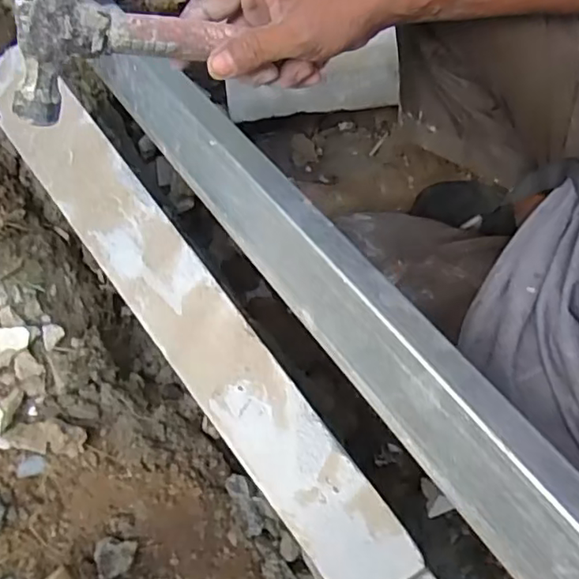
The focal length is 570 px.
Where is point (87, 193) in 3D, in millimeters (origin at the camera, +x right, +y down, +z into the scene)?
(-188, -91, 512)

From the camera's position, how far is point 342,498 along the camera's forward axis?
0.484m

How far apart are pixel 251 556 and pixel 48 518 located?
9.51 inches

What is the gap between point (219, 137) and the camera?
0.468 metres

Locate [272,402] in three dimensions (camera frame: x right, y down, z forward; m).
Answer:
(-0.016, 0.092, 0.494)

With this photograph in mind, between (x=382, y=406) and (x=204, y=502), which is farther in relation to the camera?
(x=204, y=502)

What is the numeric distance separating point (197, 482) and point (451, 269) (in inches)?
15.86

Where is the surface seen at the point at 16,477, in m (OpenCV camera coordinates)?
(-0.326, 0.220, 0.688)

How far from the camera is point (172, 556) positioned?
2.239ft

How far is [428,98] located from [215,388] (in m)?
0.345

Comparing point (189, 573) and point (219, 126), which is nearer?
point (219, 126)

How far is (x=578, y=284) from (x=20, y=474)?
2.070ft

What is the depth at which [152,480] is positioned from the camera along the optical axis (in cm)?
70.1

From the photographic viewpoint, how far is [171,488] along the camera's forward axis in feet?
2.303

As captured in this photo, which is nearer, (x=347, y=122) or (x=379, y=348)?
(x=379, y=348)

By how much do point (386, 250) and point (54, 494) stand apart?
0.484 meters

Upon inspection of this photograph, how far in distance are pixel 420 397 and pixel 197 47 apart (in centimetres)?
26.1

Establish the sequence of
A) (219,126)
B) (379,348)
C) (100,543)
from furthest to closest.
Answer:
(100,543) > (219,126) > (379,348)

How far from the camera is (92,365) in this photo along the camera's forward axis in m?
0.730

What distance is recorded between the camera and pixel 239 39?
1.125 ft

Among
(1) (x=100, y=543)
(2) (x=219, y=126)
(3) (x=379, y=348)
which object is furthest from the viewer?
(1) (x=100, y=543)

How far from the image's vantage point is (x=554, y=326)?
16.96 inches

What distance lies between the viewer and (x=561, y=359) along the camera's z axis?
422mm
